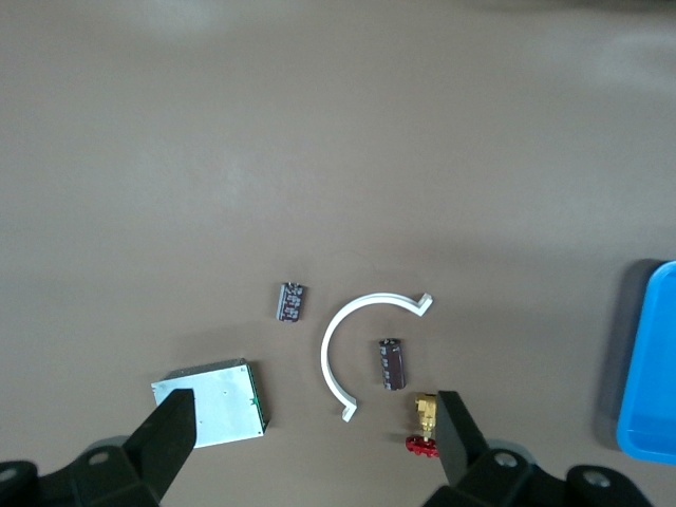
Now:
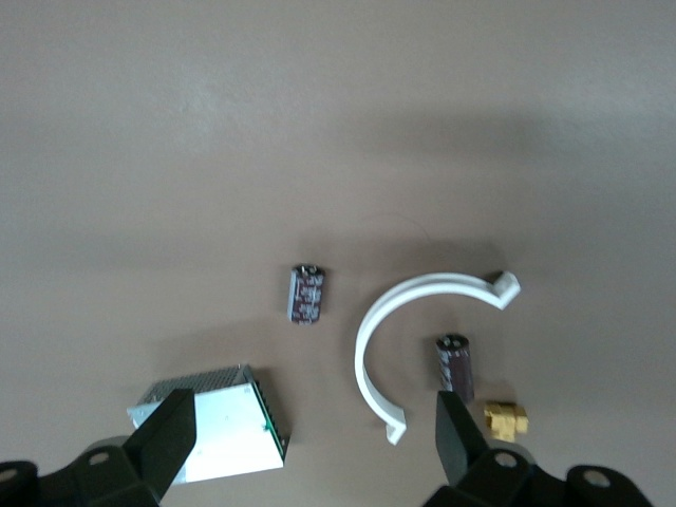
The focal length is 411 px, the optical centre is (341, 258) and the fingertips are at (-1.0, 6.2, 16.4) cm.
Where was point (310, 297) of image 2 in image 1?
[293, 302]
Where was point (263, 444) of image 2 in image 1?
[250, 416]
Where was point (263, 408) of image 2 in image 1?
[253, 387]
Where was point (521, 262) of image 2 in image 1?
[435, 287]
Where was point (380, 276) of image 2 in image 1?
[342, 293]
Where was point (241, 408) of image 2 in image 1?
[236, 385]
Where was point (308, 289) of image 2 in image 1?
[292, 297]
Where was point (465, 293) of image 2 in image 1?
[397, 303]
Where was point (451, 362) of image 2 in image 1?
[388, 355]
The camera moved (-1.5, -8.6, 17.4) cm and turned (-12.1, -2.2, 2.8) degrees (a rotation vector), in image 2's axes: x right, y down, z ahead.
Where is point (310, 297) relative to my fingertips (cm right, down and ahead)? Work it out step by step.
Same point in image 1: (293, 302)
Lens distortion: small
With the camera's turn undone = (293, 302) rotated by (12.1, 2.2, -2.8) degrees = (309, 217)
Parallax in y = 217 − 297 = -80 px
Pixels from centre = 217 − 258 = -41 px
Depth = (focal length × move down − pixels from centre × move ahead) ÷ parallax = (411 × (-8.6) − (-41) × 17.4) ÷ (-80) = (-3534.6 − (-713.4)) ÷ (-80) = -2821.2 ÷ (-80) = 35.3 cm
Right of the camera = (x − centre x) × depth ÷ focal length = (310 − 341) × 35.3 ÷ 411 = -2.7 cm
Down from the camera = (y − centre y) × depth ÷ focal length = (297 − 258) × 35.3 ÷ 411 = 3.3 cm
Offset = (right, down, depth) − fingertips = (-2.7, 3.3, 35.3) − (-1.0, 6.2, 16.4) = (-1.7, -2.9, 18.9) cm
Would closing now pinch that exact spot? no
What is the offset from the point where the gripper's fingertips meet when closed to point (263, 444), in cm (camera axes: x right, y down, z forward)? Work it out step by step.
Same point in image 1: (250, 416)
Lens distortion: small
With the camera's turn undone = (250, 416) rotated by (12.1, 2.2, -2.8) degrees = (276, 325)
Parallax in y = 325 − 444 = -119 px
Pixels from centre = 325 − 258 = 67 px
Depth = (focal length × move down − pixels from centre × move ahead) ÷ parallax = (411 × (-8.6) − 67 × 17.4) ÷ (-119) = (-3534.6 − 1165.8) ÷ (-119) = -4700.4 ÷ (-119) = 39.5 cm
Right of the camera = (x − centre x) × depth ÷ focal length = (263 − 341) × 39.5 ÷ 411 = -7.5 cm
Down from the camera = (y − centre y) × depth ÷ focal length = (444 − 258) × 39.5 ÷ 411 = 17.9 cm
Offset = (right, down, depth) − fingertips = (-7.5, 17.9, 39.5) − (-1.0, 6.2, 16.4) = (-6.5, 11.7, 23.1) cm
Would closing now pinch that exact spot? no
